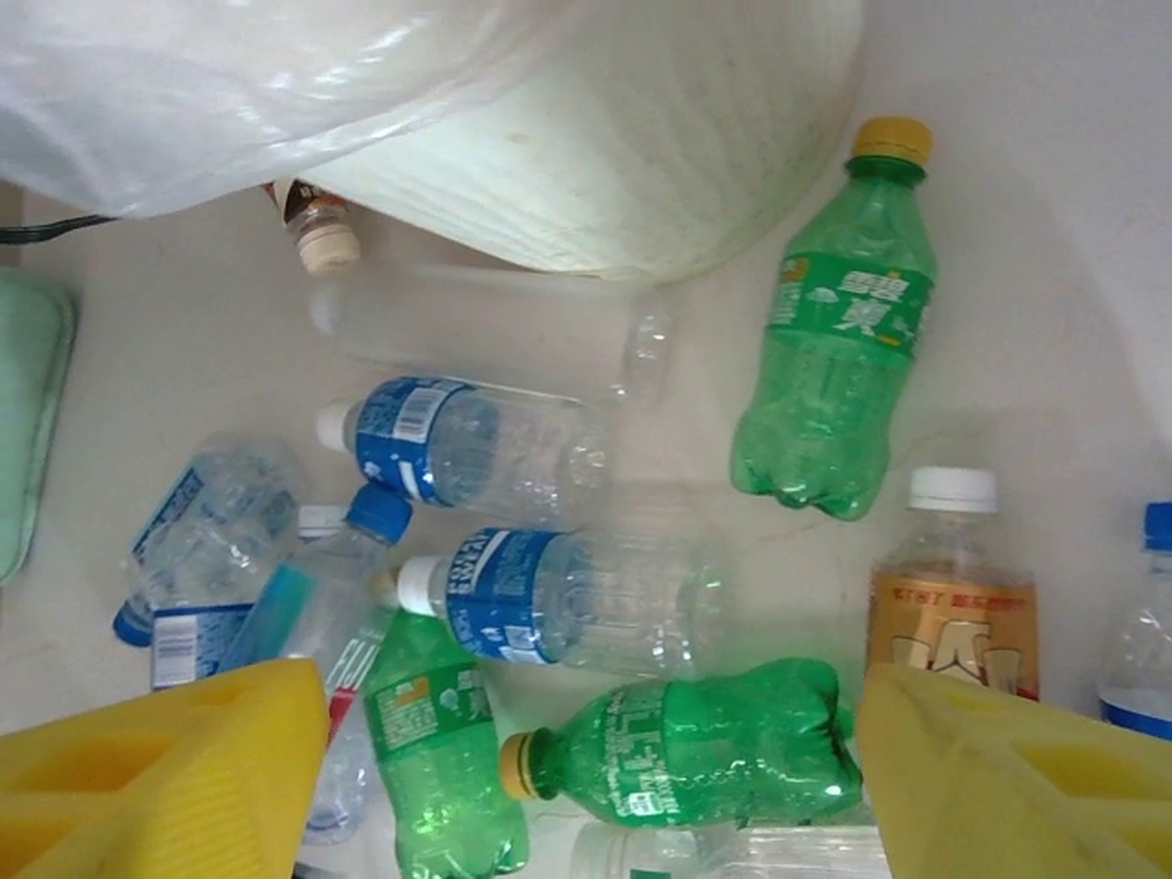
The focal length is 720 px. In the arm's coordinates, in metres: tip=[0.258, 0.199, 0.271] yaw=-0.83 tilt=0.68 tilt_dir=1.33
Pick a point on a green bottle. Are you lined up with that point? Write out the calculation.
Green bottle: pixel (746, 746)
Where the gripper would land, going straight down: (819, 556)
Error right in the picture ≈ -0.024 m
Error up in the picture ≈ -0.073 m
Picture right, in the arm's axes = (cos(yaw), sin(yaw)) = (cos(-0.83), sin(-0.83)) = (0.675, -0.738)
Picture up, in the arm's axes = (-sin(yaw), cos(yaw)) = (0.738, 0.675)
Move = error right × picture right + error up × picture up = -0.024 × (0.675, -0.738) + (-0.073) × (0.738, 0.675) = (-0.070, -0.032) m
Target = tip + move = (0.258, 0.199) + (-0.070, -0.032) = (0.188, 0.167) m
Length of the move = √((-0.070)² + (-0.032)²) = 0.077 m
Lined up (within 0.02 m)? 0.077 ≥ 0.02, so no
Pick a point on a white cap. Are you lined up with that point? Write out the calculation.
White cap: pixel (949, 489)
Where the gripper would land, going straight down: (819, 556)
Error right in the picture ≈ 0.052 m
Error up in the picture ≈ 0.029 m
Picture right, in the arm's axes = (cos(yaw), sin(yaw)) = (cos(-0.83), sin(-0.83)) = (0.675, -0.738)
Picture up, in the arm's axes = (-sin(yaw), cos(yaw)) = (0.738, 0.675)
Move = error right × picture right + error up × picture up = 0.052 × (0.675, -0.738) + 0.029 × (0.738, 0.675) = (0.057, -0.019) m
Target = tip + move = (0.258, 0.199) + (0.057, -0.019) = (0.315, 0.180) m
Length of the move = √(0.057² + (-0.019)²) = 0.060 m
Lined up (within 0.02 m)? 0.060 ≥ 0.02, so no
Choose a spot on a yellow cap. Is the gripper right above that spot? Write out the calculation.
Yellow cap: pixel (889, 136)
Where the gripper would land, going straight down: (819, 556)
Error right in the picture ≈ 0.036 m
Error up in the picture ≈ 0.169 m
Picture right, in the arm's axes = (cos(yaw), sin(yaw)) = (cos(-0.83), sin(-0.83)) = (0.675, -0.738)
Picture up, in the arm's axes = (-sin(yaw), cos(yaw)) = (0.738, 0.675)
Move = error right × picture right + error up × picture up = 0.036 × (0.675, -0.738) + 0.169 × (0.738, 0.675) = (0.149, 0.088) m
Target = tip + move = (0.258, 0.199) + (0.149, 0.088) = (0.407, 0.287) m
Length of the move = √(0.149² + 0.088²) = 0.173 m
Lined up (within 0.02 m)? 0.173 ≥ 0.02, so no
